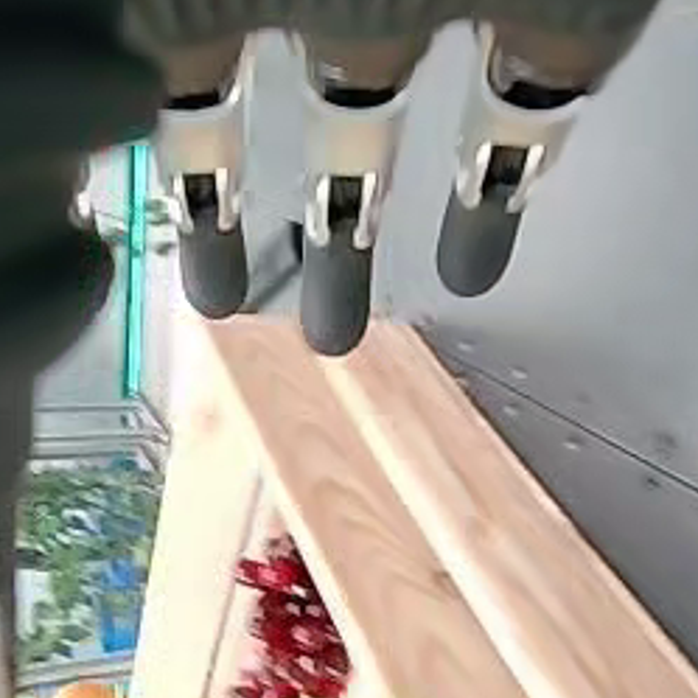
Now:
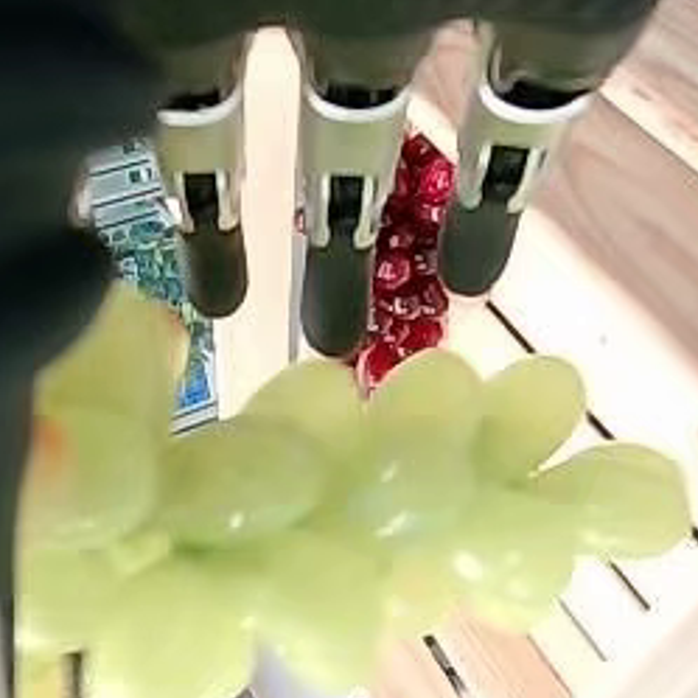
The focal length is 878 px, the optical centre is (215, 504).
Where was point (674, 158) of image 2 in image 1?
[509, 669]
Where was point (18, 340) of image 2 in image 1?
on the gripper
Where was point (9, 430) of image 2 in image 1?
on the gripper
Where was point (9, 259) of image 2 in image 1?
on the gripper
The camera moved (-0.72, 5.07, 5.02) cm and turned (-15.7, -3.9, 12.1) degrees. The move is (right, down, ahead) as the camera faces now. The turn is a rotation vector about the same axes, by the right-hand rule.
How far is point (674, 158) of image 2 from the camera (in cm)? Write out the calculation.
In image 1: (509, 669)
Lens distortion: small
Corrected for the turn = (509, 669) rotated by (15.7, 3.9, -12.1) degrees = (579, 356)
Disparity in y = 356 − 158 = 198 px
Pixels from centre = 356 − 504 = -148 px
Depth = (focal length × move down − pixels from centre × move ahead) ÷ disparity = (878 × 5.07 − (-148) × 5.02) ÷ 198 = (4451.46 − (-742.96)) ÷ 198 = 5194.42 ÷ 198 = 26.2 cm
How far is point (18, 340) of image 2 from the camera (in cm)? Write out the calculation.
In image 1: it moves with the camera, so can't triangulate
Depth ≈ 5.6 cm
